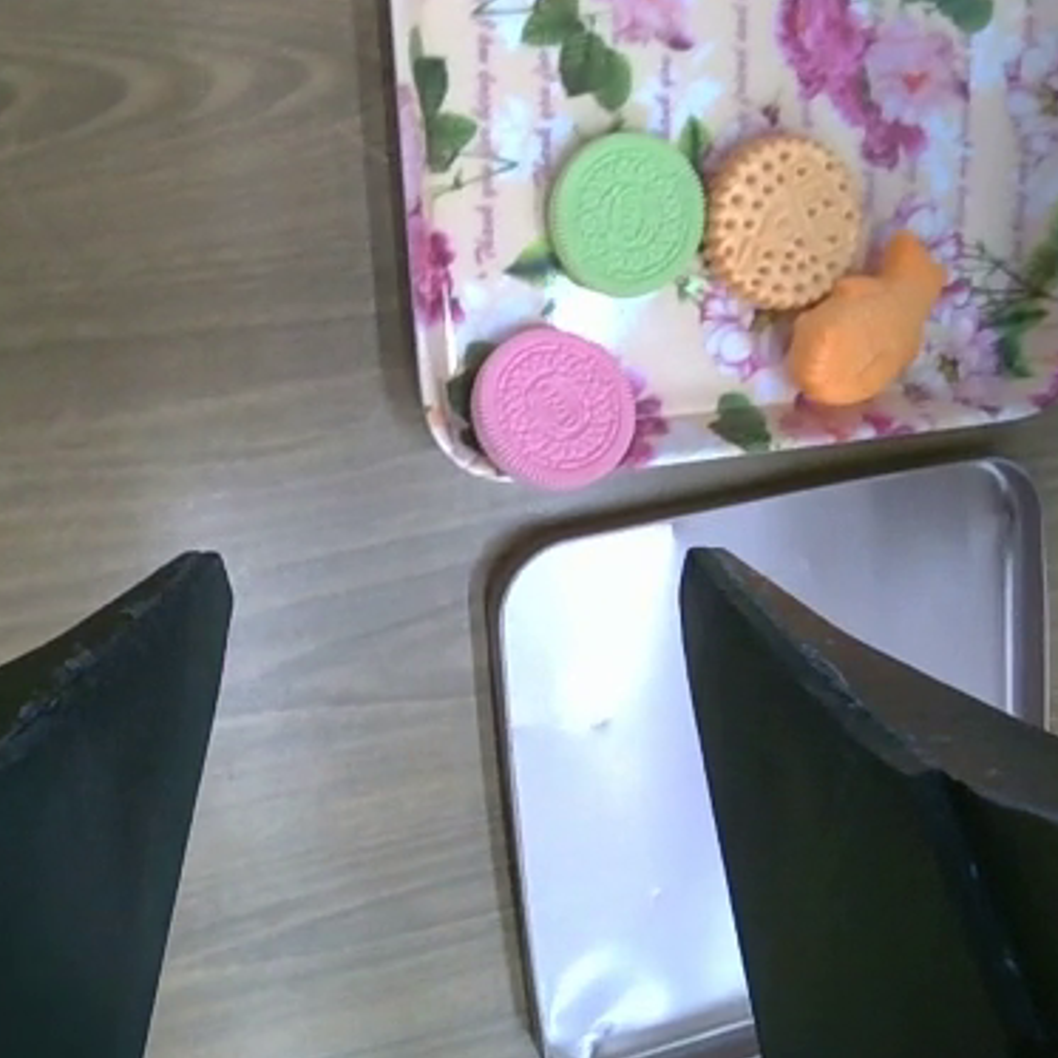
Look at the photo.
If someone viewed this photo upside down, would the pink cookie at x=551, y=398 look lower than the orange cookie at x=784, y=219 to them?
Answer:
no
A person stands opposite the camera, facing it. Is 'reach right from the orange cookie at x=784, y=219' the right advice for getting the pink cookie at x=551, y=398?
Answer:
yes
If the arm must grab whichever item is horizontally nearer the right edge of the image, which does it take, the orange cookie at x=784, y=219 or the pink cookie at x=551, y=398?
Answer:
the orange cookie
